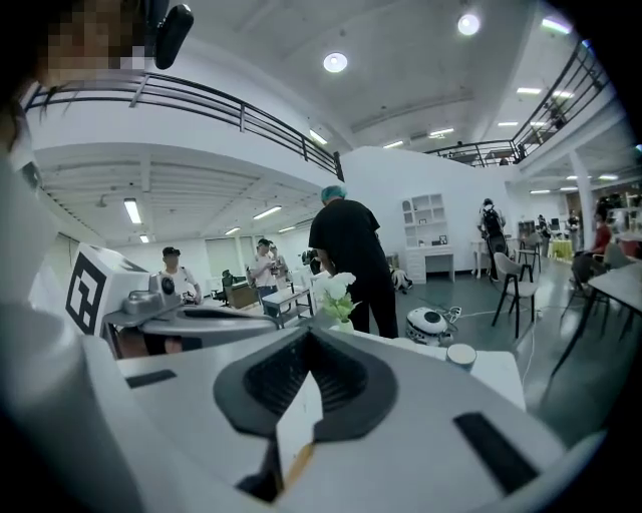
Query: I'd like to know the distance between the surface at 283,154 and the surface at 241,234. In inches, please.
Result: Approximately 171.1 in.
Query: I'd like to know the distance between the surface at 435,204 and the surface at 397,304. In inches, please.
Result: Approximately 94.0 in.
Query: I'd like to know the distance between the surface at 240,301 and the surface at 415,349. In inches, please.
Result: Approximately 158.7 in.
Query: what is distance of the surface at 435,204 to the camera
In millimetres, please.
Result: Roughly 2693 mm from the viewpoint.
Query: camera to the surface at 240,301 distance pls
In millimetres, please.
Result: About 3611 mm.
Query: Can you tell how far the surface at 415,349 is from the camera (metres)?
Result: 0.304 m, roughly.
